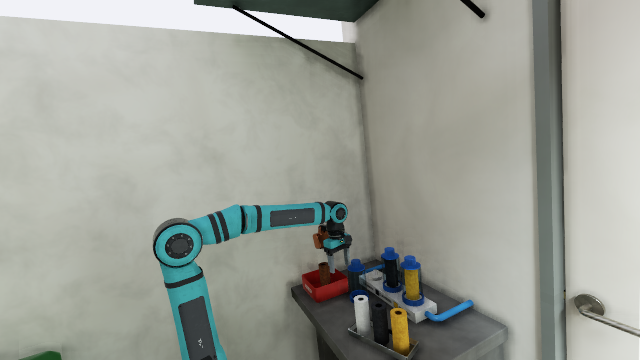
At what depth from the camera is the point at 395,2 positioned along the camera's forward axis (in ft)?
3.785

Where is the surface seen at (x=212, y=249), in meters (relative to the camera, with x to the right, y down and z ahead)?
(-0.480, 0.310, 1.195)

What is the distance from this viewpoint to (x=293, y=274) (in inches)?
53.76

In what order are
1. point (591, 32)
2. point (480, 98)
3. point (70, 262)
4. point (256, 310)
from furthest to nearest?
point (256, 310), point (70, 262), point (480, 98), point (591, 32)

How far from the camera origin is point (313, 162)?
1383 millimetres

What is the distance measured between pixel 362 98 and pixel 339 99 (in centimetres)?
13.6

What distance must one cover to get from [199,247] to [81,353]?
783mm

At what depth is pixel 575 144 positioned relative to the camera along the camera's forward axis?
0.713m

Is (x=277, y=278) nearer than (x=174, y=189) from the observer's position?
No

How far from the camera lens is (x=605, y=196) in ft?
2.215

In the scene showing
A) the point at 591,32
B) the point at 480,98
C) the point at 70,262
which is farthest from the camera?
the point at 70,262

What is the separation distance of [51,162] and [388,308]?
1.370 metres

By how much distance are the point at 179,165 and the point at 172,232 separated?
0.503 m

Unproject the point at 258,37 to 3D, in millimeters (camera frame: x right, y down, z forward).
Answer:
(-284, -657, 1235)

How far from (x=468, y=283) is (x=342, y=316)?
505mm

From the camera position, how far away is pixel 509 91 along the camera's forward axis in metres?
0.803

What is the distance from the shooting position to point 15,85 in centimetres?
90.5

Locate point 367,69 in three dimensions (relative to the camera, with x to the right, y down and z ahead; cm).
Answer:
(24.7, -57.4, 139.2)

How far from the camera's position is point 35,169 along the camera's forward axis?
93.6cm

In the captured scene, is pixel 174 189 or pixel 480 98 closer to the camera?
pixel 480 98

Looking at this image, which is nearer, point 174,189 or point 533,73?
point 533,73

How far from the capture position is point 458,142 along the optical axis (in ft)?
3.217

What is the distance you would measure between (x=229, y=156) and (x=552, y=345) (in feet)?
4.304
